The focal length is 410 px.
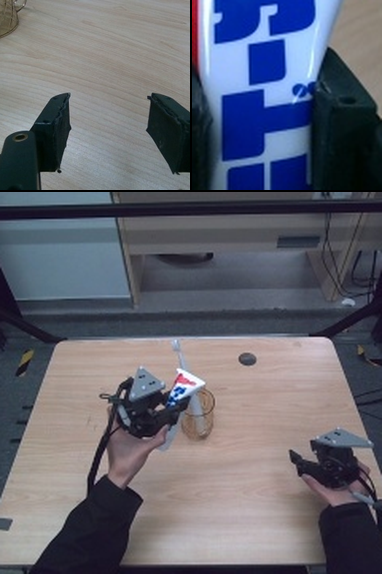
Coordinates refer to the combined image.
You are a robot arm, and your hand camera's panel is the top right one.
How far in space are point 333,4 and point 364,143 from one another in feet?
0.092

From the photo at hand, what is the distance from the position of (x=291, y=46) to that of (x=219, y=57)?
0.048 feet

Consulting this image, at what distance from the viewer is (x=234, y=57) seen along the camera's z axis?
8.2 centimetres

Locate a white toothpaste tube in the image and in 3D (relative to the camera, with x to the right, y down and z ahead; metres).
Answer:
(257, 12), at (-0.006, -0.016, 0.081)

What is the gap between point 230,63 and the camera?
0.082 meters

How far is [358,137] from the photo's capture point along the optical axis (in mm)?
83

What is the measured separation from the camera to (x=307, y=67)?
0.087 meters

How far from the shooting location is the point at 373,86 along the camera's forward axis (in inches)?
14.84

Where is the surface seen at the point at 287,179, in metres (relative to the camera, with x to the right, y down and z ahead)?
(0.000, 0.017, 0.090)

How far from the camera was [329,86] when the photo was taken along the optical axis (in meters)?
0.086

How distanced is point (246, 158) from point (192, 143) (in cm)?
1.4

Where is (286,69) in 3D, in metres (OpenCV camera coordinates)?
(0.000, -0.005, 0.085)

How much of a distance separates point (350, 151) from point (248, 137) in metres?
0.020

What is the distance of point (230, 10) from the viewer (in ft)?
0.261

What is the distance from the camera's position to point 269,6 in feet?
0.266
